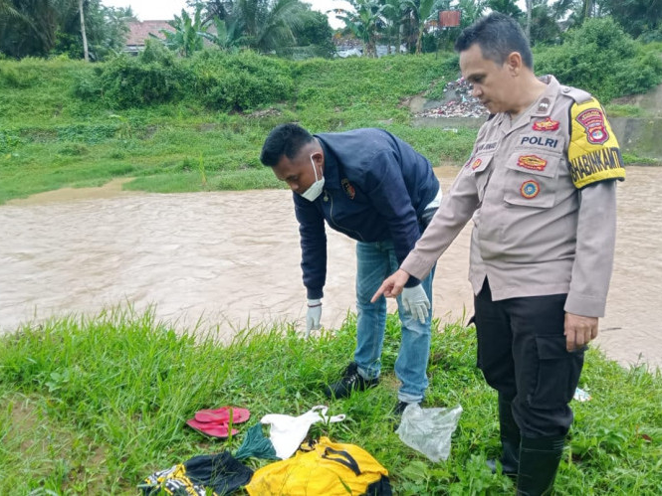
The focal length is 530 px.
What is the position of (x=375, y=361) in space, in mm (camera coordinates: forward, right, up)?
(2824, 237, -599)

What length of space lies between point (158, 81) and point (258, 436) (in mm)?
21190

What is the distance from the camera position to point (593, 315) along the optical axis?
1500 millimetres

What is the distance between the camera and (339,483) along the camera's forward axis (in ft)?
6.20

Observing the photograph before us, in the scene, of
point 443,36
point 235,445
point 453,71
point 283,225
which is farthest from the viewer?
point 443,36

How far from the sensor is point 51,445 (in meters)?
2.10

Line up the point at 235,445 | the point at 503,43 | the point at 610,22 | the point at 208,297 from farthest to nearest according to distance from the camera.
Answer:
1. the point at 610,22
2. the point at 208,297
3. the point at 235,445
4. the point at 503,43

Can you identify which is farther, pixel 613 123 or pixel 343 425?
pixel 613 123

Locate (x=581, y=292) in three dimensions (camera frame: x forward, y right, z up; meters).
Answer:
(1.51, 0.71, -0.13)

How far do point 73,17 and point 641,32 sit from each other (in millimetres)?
26856

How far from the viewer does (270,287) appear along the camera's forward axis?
5842mm

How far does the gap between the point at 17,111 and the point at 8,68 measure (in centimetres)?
240

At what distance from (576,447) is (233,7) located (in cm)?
2796

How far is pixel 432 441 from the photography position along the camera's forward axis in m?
2.20

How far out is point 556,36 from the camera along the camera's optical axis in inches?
1061

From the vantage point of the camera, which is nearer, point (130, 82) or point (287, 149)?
point (287, 149)

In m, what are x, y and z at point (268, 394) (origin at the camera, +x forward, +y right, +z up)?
(2.71, -0.32, -0.74)

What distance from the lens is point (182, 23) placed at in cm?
2566

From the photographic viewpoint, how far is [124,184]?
12.3 m

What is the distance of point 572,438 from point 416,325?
80cm

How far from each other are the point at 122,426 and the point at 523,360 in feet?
5.39

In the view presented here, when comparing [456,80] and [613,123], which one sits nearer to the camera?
[613,123]

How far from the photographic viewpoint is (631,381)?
9.91 feet
